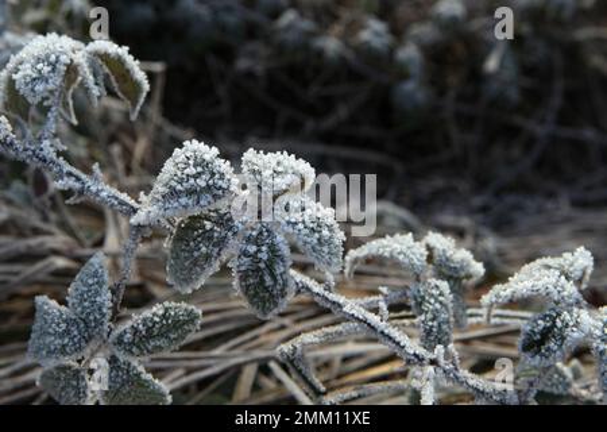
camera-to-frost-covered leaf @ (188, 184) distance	45.9 centimetres
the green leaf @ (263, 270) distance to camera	46.4 centimetres
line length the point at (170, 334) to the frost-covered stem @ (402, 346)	9.2 centimetres
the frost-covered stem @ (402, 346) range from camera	49.0 centimetres
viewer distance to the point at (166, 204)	46.0 centimetres
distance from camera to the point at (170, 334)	48.9 centimetres
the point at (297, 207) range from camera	47.1 centimetres
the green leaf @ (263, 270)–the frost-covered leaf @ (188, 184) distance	4.3 centimetres
